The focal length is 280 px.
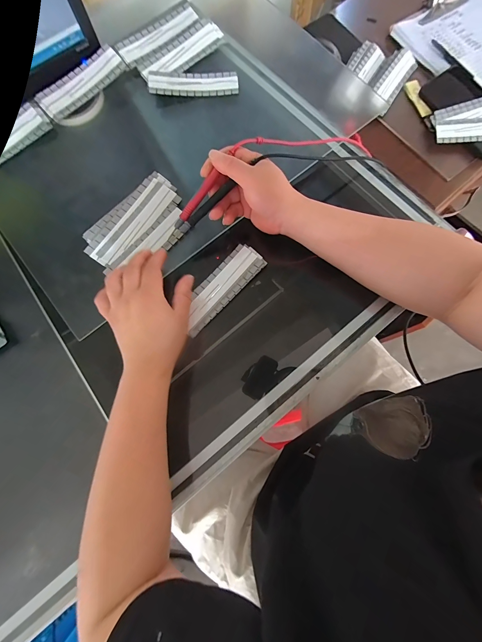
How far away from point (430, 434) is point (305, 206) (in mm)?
242

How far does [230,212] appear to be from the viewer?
334 millimetres

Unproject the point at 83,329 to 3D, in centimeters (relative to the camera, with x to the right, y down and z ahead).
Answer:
(-19.3, 1.0, 34.7)

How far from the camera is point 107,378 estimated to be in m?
0.396

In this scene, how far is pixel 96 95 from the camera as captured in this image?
421 millimetres

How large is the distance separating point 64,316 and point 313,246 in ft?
1.027

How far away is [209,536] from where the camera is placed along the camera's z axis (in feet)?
1.418

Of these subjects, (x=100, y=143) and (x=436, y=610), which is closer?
(x=436, y=610)

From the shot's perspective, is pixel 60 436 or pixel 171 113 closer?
pixel 60 436

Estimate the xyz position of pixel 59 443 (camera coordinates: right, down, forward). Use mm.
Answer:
(-206, 140, 320)

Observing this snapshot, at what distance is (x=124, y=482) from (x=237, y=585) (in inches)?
10.73

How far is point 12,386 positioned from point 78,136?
1.173ft

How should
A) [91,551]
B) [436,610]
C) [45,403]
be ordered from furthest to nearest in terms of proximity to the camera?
1. [45,403]
2. [91,551]
3. [436,610]

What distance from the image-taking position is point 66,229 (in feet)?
1.230

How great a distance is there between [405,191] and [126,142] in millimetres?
386

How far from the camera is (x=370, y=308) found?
0.331m

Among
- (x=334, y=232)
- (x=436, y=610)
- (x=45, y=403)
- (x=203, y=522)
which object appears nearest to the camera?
(x=436, y=610)

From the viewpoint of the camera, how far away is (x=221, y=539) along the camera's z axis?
16.69 inches

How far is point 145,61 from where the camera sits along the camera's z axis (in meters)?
0.416

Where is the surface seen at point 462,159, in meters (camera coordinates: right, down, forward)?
(0.373, -0.272, 0.479)

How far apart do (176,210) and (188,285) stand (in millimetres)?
120

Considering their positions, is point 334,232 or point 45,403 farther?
point 45,403

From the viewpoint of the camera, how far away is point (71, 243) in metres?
0.371
